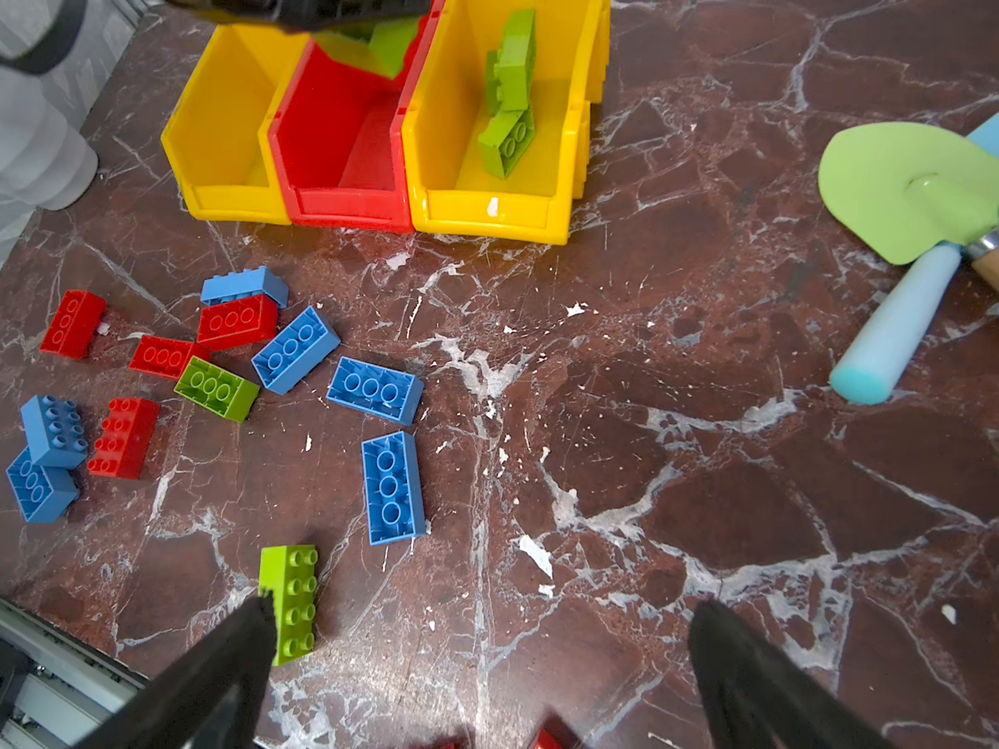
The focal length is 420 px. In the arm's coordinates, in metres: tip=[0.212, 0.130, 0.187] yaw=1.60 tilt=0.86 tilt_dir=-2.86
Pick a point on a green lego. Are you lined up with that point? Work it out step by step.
Green lego: at (215, 388)
Spot straight below the gripper: (554, 573)
Gap right in the picture: about -0.264 m
Gap up in the picture: about 0.130 m
Picture right, in the arm's axes = (cos(yaw), sin(yaw)) = (cos(1.60), sin(1.60)) = (-0.029, 1.000)
Picture up, in the arm's axes = (-sin(yaw), cos(yaw)) = (-1.000, -0.029)
Move = gap right * picture right + gap up * picture up = -0.264 * (-0.029, 1.000) + 0.130 * (-1.000, -0.029) = (-0.122, -0.268) m
New position = tip + move = (0.212, 0.130) + (-0.122, -0.268) = (0.090, -0.138) m
Length of the move = sqrt((-0.122)^2 + (-0.268)^2) = 0.294 m
Lined up (within 0.02 m)? 0.294 >= 0.02, so no
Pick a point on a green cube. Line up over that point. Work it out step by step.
Green cube: at (506, 136)
Spot straight below the gripper: (554, 573)
Gap right in the picture: about -0.013 m
Gap up in the picture: about 0.300 m
Picture right, in the arm's axes = (cos(yaw), sin(yaw)) = (cos(1.60), sin(1.60)) = (-0.029, 1.000)
Picture up, in the arm's axes = (-sin(yaw), cos(yaw)) = (-1.000, -0.029)
Move = gap right * picture right + gap up * picture up = -0.013 * (-0.029, 1.000) + 0.300 * (-1.000, -0.029) = (-0.300, -0.022) m
New position = tip + move = (0.212, 0.130) + (-0.300, -0.022) = (-0.088, 0.108) m
Length of the move = sqrt((-0.300)^2 + (-0.022)^2) = 0.301 m
Lined up before moving (within 0.02 m)? 0.301 >= 0.02, so no
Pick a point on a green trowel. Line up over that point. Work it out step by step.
Green trowel: at (914, 185)
Spot straight below the gripper: (554, 573)
Gap right in the picture: about 0.230 m
Gap up in the picture: about 0.202 m
Picture right, in the arm's axes = (cos(yaw), sin(yaw)) = (cos(1.60), sin(1.60)) = (-0.029, 1.000)
Picture up, in the arm's axes = (-sin(yaw), cos(yaw)) = (-1.000, -0.029)
Move = gap right * picture right + gap up * picture up = 0.230 * (-0.029, 1.000) + 0.202 * (-1.000, -0.029) = (-0.209, 0.224) m
New position = tip + move = (0.212, 0.130) + (-0.209, 0.224) = (0.003, 0.354) m
Length of the move = sqrt((-0.209)^2 + 0.224^2) = 0.306 m
Lined up before moving (within 0.02 m)? 0.306 >= 0.02, so no
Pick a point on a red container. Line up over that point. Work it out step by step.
Red container: at (336, 126)
Spot straight below the gripper: (554, 573)
Gap right in the picture: about -0.170 m
Gap up in the picture: about 0.354 m
Picture right, in the arm's axes = (cos(yaw), sin(yaw)) = (cos(1.60), sin(1.60)) = (-0.029, 1.000)
Picture up, in the arm's axes = (-sin(yaw), cos(yaw)) = (-1.000, -0.029)
Move = gap right * picture right + gap up * picture up = -0.170 * (-0.029, 1.000) + 0.354 * (-1.000, -0.029) = (-0.349, -0.180) m
New position = tip + move = (0.212, 0.130) + (-0.349, -0.180) = (-0.137, -0.050) m
Length of the move = sqrt((-0.349)^2 + (-0.180)^2) = 0.393 m
Lined up before moving (within 0.02 m)? 0.393 >= 0.02, so no
